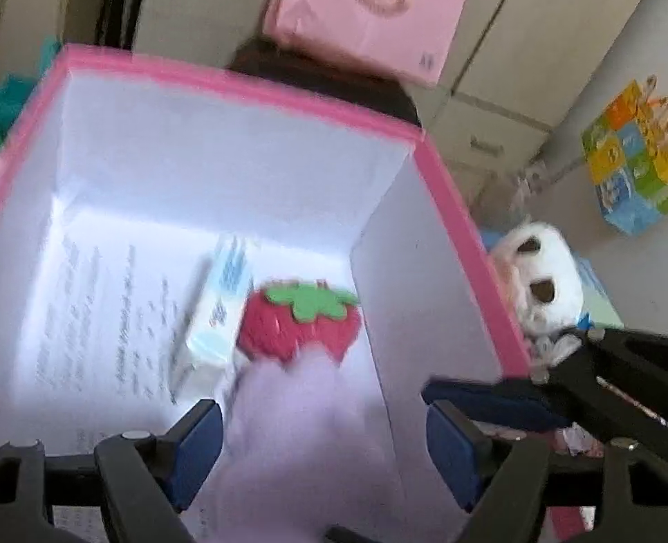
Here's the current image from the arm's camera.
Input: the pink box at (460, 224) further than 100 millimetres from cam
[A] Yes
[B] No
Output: A
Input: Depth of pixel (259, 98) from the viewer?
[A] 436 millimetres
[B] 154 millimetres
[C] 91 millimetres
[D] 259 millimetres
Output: D
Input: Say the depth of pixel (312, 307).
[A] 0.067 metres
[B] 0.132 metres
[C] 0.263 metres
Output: C
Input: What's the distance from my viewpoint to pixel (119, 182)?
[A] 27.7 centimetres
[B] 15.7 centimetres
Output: A
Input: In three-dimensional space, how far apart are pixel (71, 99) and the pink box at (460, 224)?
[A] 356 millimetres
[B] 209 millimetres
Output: B
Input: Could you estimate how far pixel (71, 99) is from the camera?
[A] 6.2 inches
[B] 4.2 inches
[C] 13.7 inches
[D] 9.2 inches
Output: D
